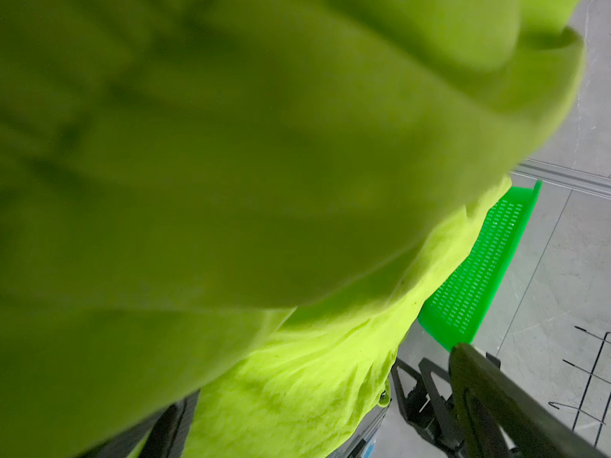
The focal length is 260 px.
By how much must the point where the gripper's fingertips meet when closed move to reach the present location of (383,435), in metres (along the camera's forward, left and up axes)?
(0.682, -0.230, -0.533)

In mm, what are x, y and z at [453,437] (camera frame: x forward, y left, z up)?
(293, -172, -225)

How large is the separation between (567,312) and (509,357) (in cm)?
17.0

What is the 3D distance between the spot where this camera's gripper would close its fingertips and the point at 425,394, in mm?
407

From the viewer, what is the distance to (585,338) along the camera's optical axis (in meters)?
0.555

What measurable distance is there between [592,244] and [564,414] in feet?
1.240

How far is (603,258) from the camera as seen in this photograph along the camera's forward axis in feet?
1.845

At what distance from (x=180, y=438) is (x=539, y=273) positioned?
0.846 meters

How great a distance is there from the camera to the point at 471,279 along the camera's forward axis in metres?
0.460

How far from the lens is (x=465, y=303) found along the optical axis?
45.7 cm

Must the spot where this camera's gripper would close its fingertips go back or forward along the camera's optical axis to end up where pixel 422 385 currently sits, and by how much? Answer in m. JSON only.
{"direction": "forward", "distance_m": 0.314}

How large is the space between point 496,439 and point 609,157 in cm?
77.5

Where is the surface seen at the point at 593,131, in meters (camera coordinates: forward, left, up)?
(0.468, -0.589, 0.185)

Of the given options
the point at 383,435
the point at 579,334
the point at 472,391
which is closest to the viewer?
the point at 472,391

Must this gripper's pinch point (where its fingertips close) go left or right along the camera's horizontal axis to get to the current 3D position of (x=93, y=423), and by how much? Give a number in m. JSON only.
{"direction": "left", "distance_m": 0.057}

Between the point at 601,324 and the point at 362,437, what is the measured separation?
600 mm

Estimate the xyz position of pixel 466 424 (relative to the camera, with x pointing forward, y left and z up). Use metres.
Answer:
(0.083, -0.054, -0.060)

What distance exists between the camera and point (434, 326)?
1.600ft

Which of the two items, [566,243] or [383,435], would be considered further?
[383,435]

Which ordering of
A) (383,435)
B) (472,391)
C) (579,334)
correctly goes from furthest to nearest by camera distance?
(383,435)
(579,334)
(472,391)

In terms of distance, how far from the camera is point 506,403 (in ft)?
0.212

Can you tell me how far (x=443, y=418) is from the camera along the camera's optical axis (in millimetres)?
304

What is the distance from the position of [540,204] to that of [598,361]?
0.361m

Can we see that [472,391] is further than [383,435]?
No

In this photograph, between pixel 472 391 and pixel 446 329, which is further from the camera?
pixel 446 329

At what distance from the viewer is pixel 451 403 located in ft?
1.037

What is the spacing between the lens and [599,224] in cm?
57.5
